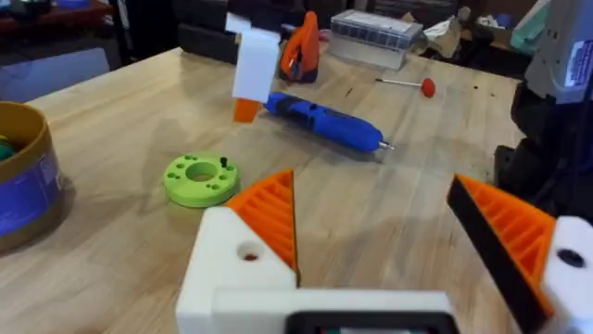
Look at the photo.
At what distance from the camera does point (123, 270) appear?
Somewhere near 318 millimeters.

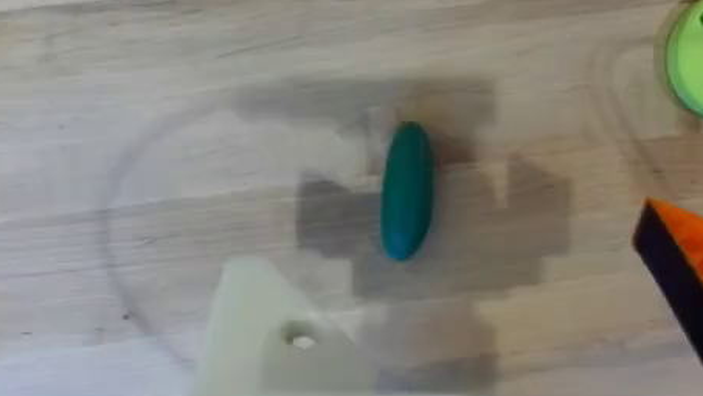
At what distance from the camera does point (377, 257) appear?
Somewhere near 395 millimeters.

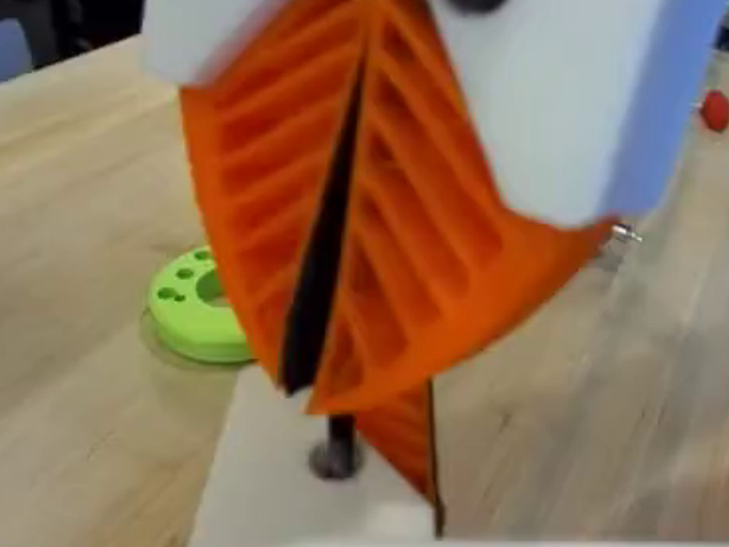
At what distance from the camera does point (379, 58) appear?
Somewhere near 126 millimeters.

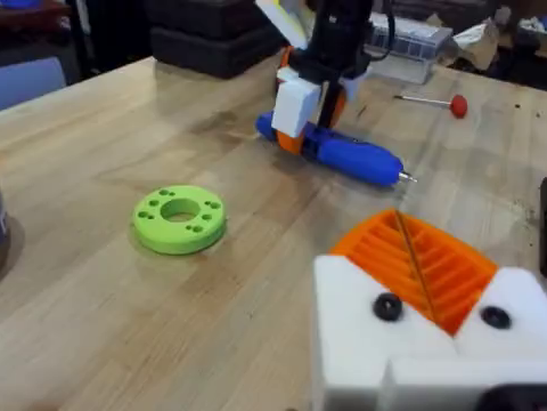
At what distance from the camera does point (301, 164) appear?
Somewhere near 537 millimeters.

